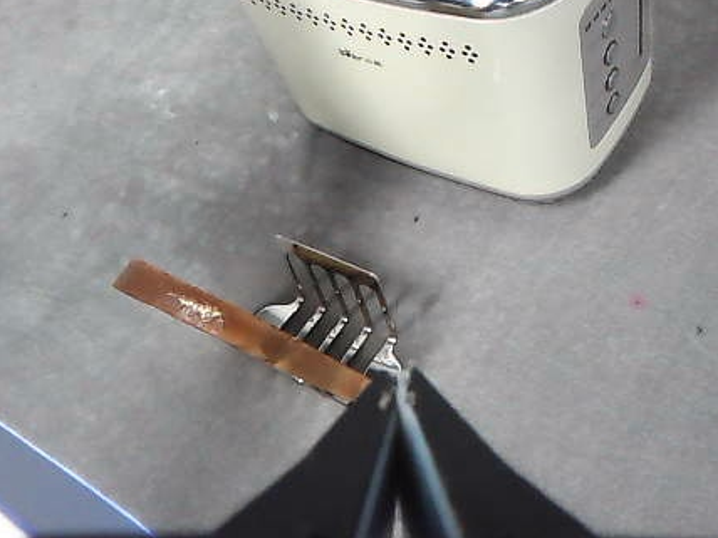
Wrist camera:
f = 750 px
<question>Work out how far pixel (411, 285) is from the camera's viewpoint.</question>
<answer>About 19.4in.</answer>
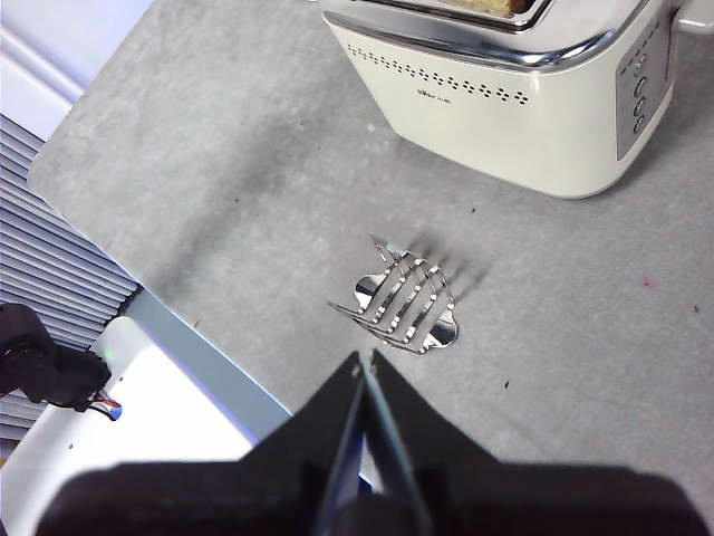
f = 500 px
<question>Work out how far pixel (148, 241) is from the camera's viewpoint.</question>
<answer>About 25.5in.</answer>
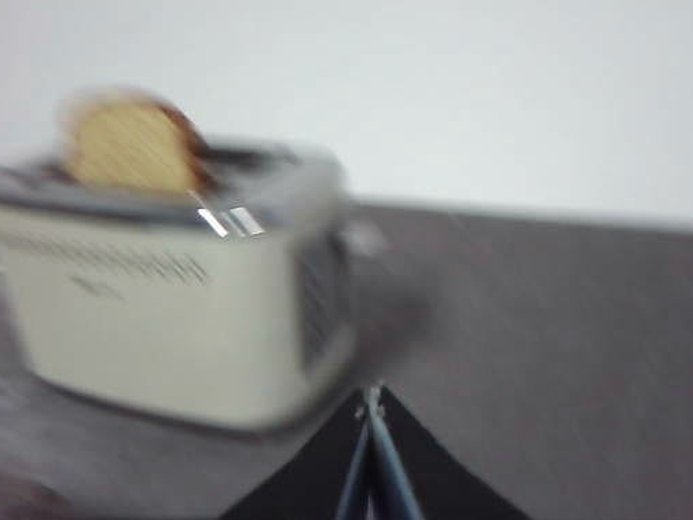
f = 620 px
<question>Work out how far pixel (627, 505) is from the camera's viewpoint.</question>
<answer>About 14.6in.</answer>
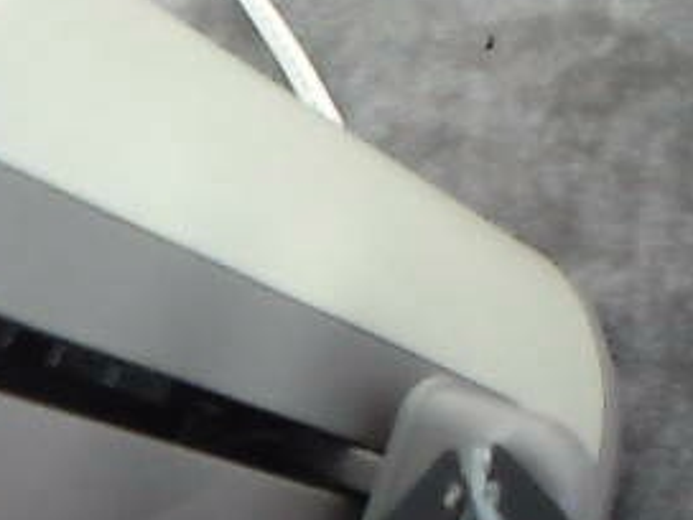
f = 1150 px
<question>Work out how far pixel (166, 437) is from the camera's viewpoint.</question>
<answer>About 5.4in.</answer>
